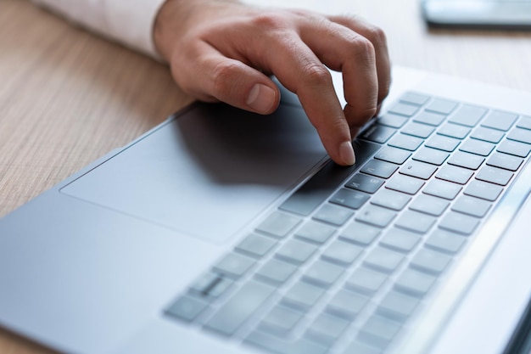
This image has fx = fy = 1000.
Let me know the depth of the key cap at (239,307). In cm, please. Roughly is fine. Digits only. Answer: 46
